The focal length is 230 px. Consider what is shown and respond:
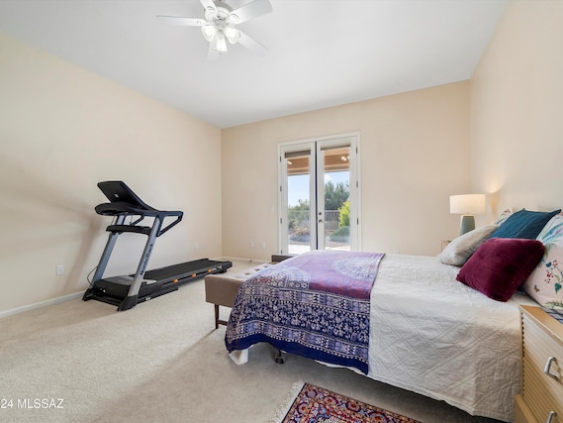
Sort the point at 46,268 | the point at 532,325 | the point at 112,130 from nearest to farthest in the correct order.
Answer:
the point at 532,325, the point at 46,268, the point at 112,130

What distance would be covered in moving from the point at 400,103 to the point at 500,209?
219cm

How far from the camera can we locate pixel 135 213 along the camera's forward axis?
2.85m

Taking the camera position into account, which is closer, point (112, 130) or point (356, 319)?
point (356, 319)

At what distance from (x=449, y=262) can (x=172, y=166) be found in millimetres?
4344

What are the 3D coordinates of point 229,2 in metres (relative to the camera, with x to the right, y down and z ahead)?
(-0.47, -1.91, 2.11)

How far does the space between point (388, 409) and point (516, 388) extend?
0.61m

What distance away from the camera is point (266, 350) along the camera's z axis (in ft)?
6.00

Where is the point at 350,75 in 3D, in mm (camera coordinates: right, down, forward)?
(994, -1911, 3141)

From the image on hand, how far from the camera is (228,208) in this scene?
17.2 ft

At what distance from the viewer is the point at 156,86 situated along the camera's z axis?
11.8 ft

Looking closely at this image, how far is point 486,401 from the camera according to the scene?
98cm

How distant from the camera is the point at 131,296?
271 centimetres

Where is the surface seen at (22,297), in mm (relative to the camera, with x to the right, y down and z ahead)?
(-2860, 956, 2698)

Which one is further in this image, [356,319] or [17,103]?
[17,103]

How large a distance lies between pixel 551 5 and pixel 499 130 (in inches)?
43.1

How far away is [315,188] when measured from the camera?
14.1 feet

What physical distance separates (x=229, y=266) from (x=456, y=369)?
3545 millimetres

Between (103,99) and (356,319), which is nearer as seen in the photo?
(356,319)

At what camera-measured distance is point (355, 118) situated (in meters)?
3.92

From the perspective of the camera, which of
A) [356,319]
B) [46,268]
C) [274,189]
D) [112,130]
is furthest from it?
[274,189]

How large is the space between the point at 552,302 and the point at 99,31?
419 cm

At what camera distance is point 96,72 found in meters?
3.28
